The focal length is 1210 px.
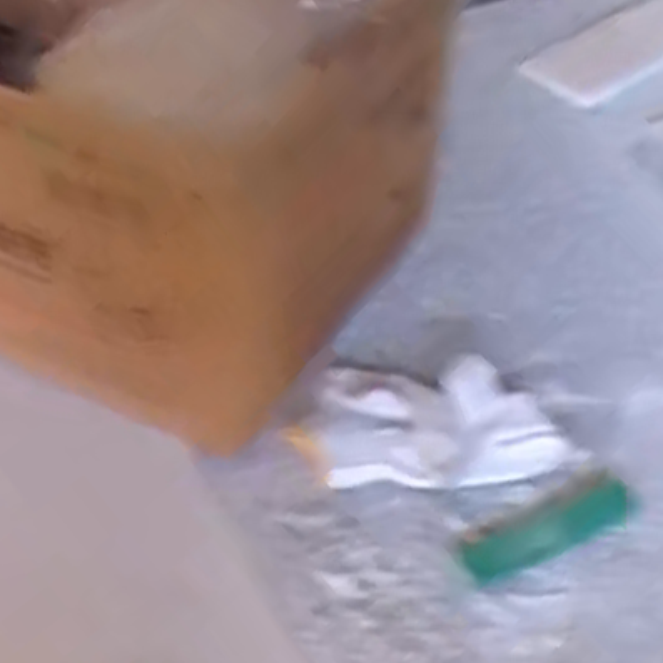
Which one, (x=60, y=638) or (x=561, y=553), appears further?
(x=561, y=553)

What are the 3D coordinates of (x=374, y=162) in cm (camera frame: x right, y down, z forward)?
(2.7, -10.3, 74.9)

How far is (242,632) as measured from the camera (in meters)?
0.64

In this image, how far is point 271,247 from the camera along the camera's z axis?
64.1cm

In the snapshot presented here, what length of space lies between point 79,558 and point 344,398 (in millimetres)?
191

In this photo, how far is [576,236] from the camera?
2.972ft

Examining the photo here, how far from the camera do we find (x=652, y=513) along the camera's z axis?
2.345ft

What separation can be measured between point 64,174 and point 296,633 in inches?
10.81

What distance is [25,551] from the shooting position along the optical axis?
2.140ft

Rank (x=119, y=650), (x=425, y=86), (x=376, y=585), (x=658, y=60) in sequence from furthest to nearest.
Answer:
1. (x=658, y=60)
2. (x=425, y=86)
3. (x=376, y=585)
4. (x=119, y=650)

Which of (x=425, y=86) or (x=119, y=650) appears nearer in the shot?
(x=119, y=650)

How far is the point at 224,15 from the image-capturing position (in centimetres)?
75.8

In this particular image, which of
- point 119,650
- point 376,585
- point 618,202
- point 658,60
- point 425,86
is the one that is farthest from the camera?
point 658,60

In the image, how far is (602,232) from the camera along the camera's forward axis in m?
0.91

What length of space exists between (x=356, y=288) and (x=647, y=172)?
0.30m

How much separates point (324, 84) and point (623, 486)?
299mm

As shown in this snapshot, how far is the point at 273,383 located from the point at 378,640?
171 mm

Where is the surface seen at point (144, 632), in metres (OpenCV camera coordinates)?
(-0.098, 0.157, 0.621)

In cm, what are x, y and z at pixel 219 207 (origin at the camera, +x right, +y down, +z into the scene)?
(-5.6, -6.1, 60.6)

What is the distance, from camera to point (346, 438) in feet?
2.39

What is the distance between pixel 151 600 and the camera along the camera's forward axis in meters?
0.64

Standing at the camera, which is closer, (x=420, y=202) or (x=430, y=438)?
(x=430, y=438)

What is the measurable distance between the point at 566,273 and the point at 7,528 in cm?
43.5
